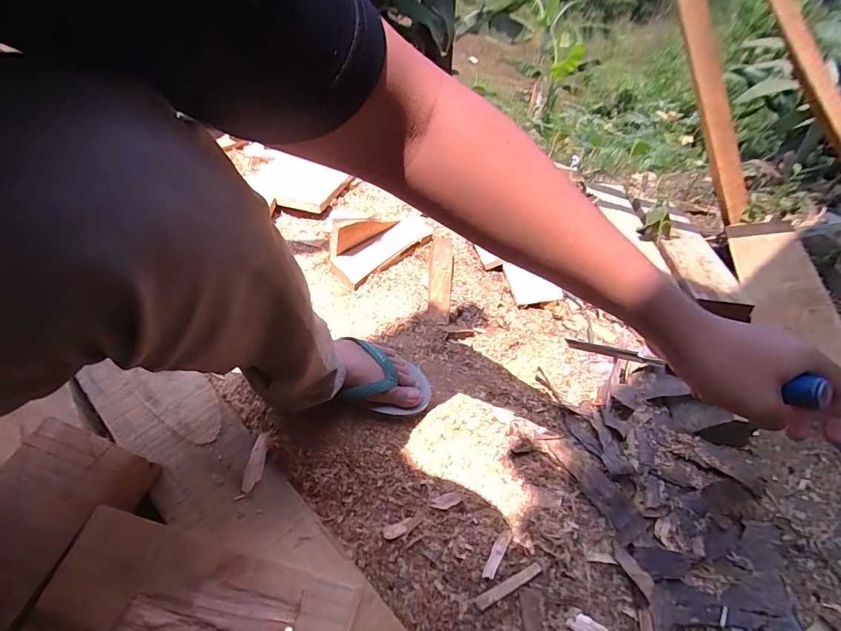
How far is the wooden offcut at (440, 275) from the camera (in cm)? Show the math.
Opposite edges: (442, 236), (438, 324)
Physical size ≈ 16.5 cm
Size in pixels = √((442 − 438)² + (324 − 236)²) = 88 px
Focal length ≈ 420 px
Distance from the camera = focal length × physical size / size in pixels = 420 × 16.5 / 88 = 78.8 cm
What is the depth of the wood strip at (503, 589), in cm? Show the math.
Opposite edges: (476, 606), (541, 567)
Physical size ≈ 8.6 cm
Size in pixels = √((541 − 476)² + (606 − 567)²) = 76 px
Distance from the camera = focal length × physical size / size in pixels = 420 × 8.6 / 76 = 47.5 cm
